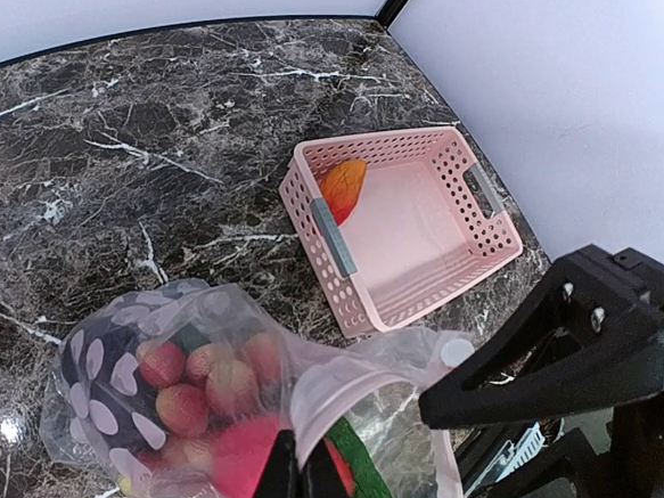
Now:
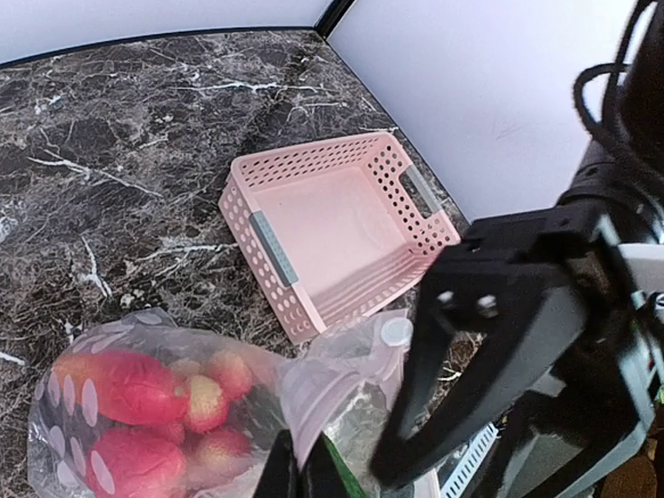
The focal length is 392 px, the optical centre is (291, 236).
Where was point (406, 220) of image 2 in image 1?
[467, 219]
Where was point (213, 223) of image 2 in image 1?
[275, 213]
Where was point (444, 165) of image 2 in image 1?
[505, 163]
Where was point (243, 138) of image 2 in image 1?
[306, 127]
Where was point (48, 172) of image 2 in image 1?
[105, 155]
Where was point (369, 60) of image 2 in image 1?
[431, 52]
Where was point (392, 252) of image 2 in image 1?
[451, 251]
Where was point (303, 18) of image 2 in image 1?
[364, 7]
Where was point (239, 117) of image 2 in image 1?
[302, 106]
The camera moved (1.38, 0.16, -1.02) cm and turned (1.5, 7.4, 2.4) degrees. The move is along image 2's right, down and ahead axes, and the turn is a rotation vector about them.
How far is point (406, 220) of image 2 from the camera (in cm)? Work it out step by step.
Match in image 1: (467, 219)
Lens distortion: too large to triangulate
Depth ~ 58.7 cm
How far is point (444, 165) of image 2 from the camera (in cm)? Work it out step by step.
Match in image 1: (505, 163)
Lens distortion: too large to triangulate
Depth ~ 78.8 cm
